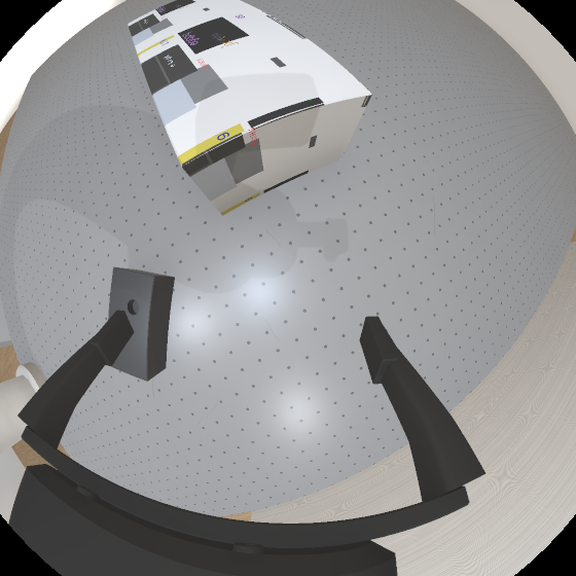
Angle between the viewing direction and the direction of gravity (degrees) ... 2
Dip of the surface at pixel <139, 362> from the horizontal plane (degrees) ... 0
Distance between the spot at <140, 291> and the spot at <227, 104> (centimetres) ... 11.2
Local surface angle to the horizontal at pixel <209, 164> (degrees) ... 90
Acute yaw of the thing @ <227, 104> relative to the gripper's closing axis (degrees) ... 61
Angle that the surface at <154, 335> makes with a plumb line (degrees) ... 0
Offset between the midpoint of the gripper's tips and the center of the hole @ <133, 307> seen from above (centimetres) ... 7.2
